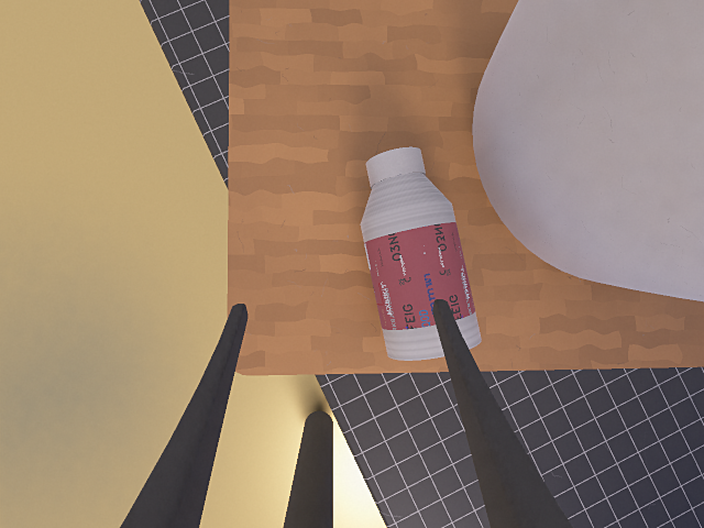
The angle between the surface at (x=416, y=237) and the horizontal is 6°.
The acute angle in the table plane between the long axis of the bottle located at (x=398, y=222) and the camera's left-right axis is 78°.
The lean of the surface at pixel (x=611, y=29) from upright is 3°.
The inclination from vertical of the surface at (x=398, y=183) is 58°.
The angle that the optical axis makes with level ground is 86°.
